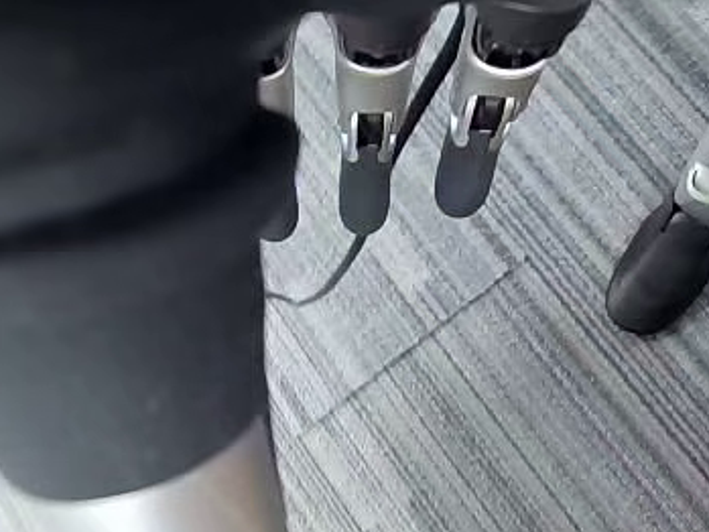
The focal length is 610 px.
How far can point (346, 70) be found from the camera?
155 millimetres

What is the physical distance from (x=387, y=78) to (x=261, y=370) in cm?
11.1

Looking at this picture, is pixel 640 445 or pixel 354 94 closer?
pixel 354 94

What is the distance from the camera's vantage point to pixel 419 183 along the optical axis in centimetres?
66.8

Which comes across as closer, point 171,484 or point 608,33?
point 171,484

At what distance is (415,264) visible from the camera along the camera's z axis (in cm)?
65.9

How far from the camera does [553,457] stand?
589 mm

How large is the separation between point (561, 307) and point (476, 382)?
4.22 inches

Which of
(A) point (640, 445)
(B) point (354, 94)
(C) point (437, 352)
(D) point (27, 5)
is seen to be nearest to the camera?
(D) point (27, 5)

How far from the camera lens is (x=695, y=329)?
1.849ft

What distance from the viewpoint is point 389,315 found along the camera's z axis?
66.3 centimetres

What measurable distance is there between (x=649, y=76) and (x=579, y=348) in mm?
246

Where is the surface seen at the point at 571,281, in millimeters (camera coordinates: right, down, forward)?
(203, 17, 605)

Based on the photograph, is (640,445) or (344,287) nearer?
(640,445)

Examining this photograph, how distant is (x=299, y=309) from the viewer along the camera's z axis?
699mm

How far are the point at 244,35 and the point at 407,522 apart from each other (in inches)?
25.64

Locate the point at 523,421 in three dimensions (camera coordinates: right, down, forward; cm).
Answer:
(16.5, 15.3, 60.3)

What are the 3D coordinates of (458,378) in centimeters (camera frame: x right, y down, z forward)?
(10.5, 11.6, 62.9)

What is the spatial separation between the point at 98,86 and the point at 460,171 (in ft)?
0.505

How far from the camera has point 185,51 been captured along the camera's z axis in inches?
1.76

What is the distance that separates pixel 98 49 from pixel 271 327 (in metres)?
0.683

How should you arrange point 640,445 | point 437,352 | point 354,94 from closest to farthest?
point 354,94 → point 640,445 → point 437,352

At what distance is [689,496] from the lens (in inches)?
21.51
